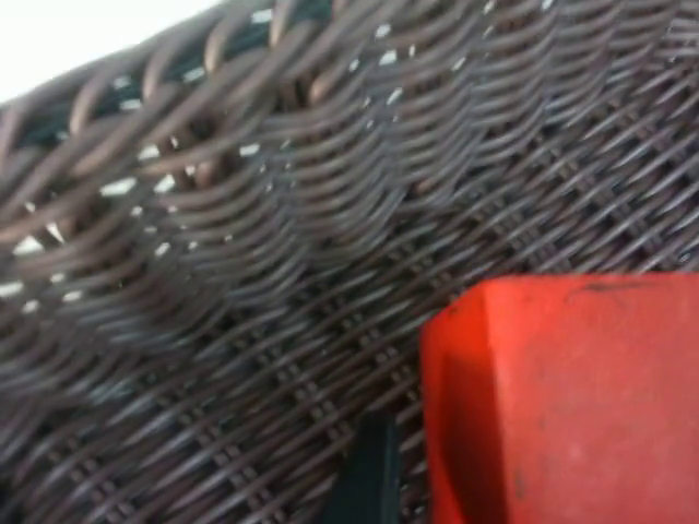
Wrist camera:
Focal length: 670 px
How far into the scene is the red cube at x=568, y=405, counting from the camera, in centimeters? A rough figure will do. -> 10 cm
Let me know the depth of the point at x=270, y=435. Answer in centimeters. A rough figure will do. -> 15 cm
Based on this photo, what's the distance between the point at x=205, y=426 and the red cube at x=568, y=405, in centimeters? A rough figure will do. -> 8 cm
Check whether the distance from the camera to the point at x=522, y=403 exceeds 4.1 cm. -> yes
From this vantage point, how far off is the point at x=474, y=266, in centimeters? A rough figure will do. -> 16 cm
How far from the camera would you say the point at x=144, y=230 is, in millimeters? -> 120 mm
